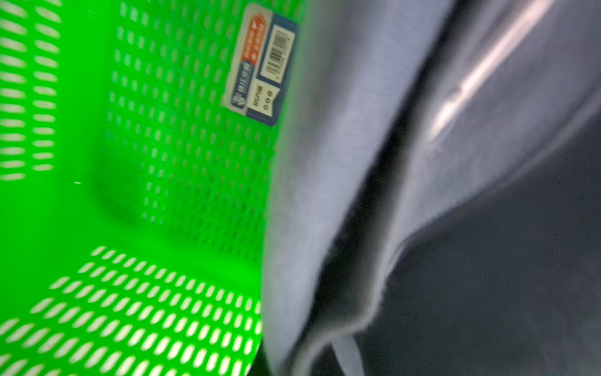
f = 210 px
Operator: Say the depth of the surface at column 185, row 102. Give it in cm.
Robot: Around 15.7 centimeters.
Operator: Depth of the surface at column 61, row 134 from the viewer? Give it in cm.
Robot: Looks like 15.4 centimeters.
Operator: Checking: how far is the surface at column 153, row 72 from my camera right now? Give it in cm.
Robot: About 15.2 centimeters.
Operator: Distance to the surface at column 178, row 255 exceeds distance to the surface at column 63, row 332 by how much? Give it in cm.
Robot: 5.8 centimeters, approximately.
